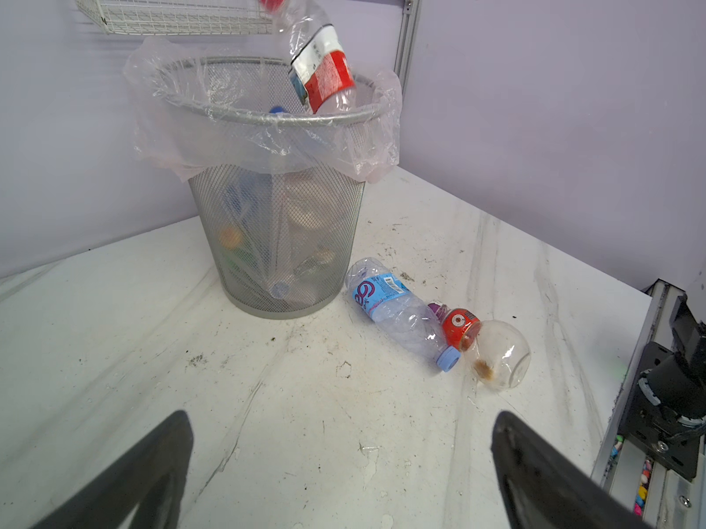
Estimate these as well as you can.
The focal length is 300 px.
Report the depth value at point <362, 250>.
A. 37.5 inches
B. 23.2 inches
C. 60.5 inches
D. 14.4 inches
B. 23.2 inches
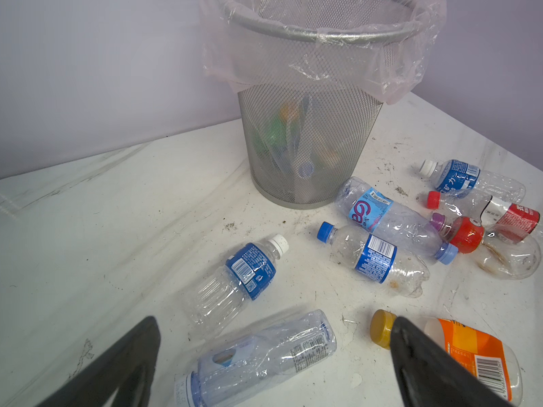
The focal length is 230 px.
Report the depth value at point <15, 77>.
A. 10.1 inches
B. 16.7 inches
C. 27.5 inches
B. 16.7 inches
